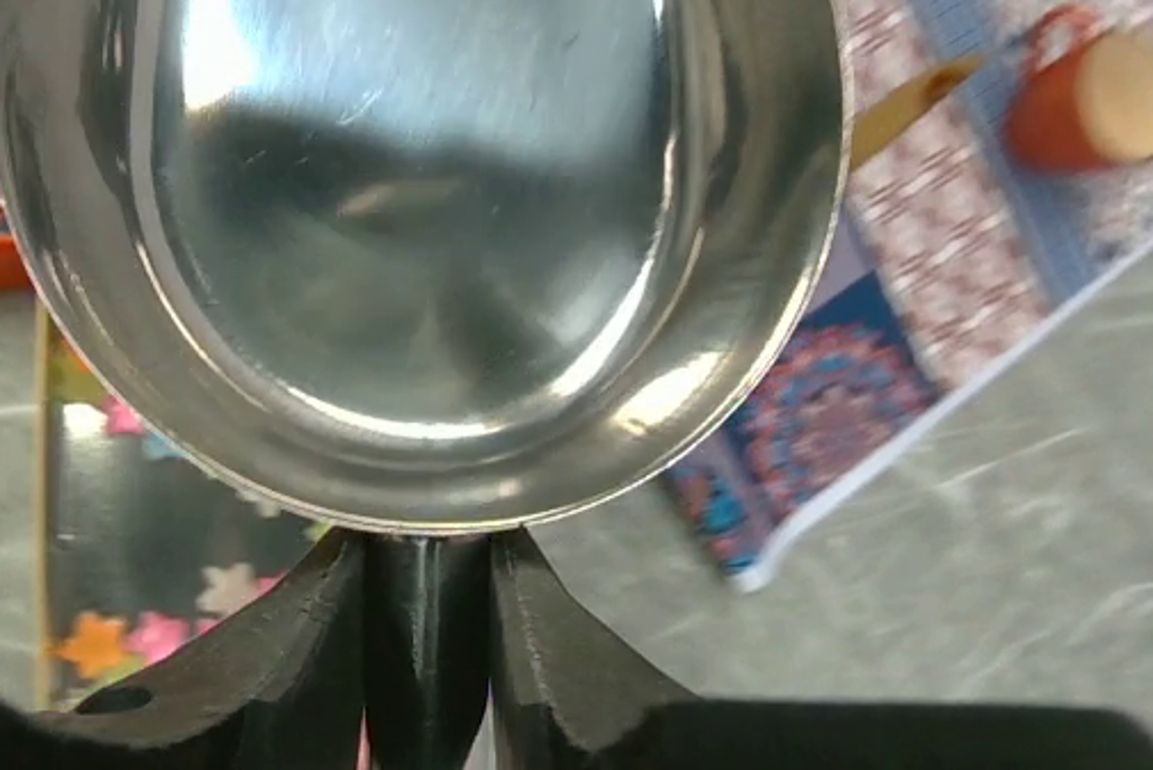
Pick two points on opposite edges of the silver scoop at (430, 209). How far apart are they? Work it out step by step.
Actual size ≈ 12.2 cm
Edges: (10, 209), (834, 209)
Apparent size = 834 − 10 = 824 px
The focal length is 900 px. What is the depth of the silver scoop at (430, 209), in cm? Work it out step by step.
Depth = focal length × actual size / apparent size = 900 × 12.2 / 824 = 13.3 cm
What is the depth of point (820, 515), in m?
0.421
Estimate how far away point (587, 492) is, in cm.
13.2
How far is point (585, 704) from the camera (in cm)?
7.4
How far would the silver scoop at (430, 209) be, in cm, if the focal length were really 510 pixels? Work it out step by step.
Depth = focal length × actual size / apparent size = 510 × 12.2 / 824 = 7.6 cm
